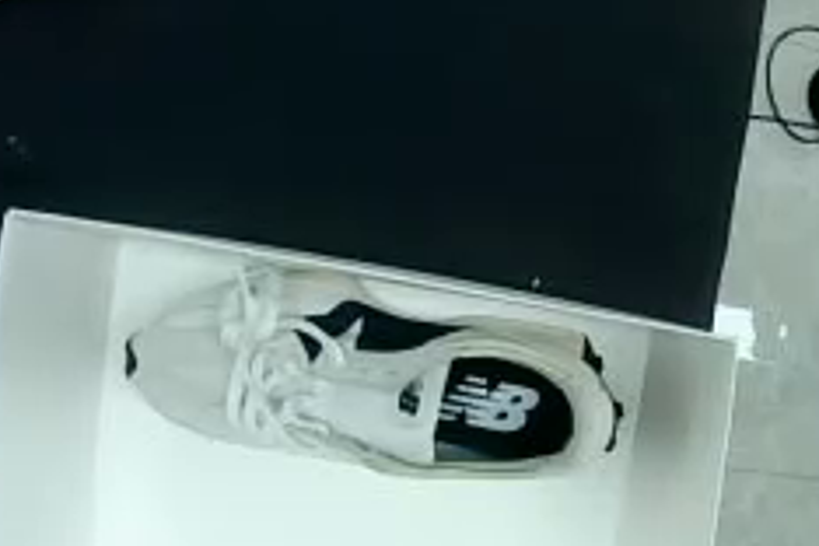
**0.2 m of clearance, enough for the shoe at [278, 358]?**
yes

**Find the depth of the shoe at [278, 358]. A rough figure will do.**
That's 0.38 m.

